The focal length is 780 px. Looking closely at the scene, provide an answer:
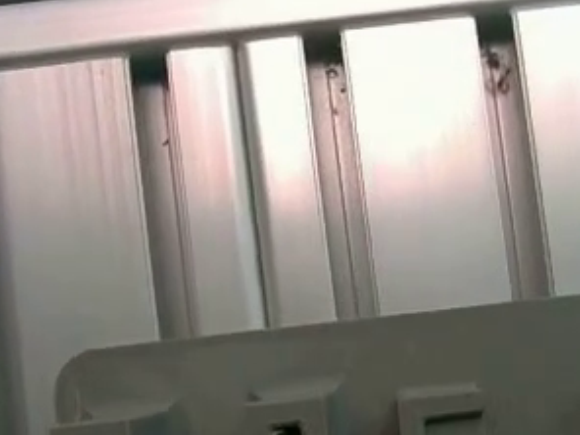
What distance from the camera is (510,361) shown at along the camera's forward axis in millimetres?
156

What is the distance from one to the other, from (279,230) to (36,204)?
55mm

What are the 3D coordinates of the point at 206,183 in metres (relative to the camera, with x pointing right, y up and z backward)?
(-0.018, 0.007, -0.183)

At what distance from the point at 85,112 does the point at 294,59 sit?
0.049 metres

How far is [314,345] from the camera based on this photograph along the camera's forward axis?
0.162 meters

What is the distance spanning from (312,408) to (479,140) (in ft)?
0.244

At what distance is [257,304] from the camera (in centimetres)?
17.5

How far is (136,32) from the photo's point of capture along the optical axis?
0.190m

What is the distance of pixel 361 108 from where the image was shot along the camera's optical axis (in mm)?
181

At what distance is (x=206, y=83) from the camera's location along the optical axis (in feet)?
0.613

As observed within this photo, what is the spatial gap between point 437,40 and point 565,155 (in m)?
0.039

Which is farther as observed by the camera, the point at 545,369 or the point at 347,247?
the point at 347,247

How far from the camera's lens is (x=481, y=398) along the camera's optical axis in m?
0.148

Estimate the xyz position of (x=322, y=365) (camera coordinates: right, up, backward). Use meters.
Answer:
(0.007, -0.031, -0.161)

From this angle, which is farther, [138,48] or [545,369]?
[138,48]

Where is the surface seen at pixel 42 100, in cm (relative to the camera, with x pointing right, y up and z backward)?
(-5.5, 2.5, -19.0)

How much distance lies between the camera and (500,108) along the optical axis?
179mm

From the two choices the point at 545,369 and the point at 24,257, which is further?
the point at 24,257

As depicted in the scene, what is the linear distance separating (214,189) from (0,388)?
0.065 meters

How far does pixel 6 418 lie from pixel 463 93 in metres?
0.126

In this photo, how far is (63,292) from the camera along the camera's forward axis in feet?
0.597
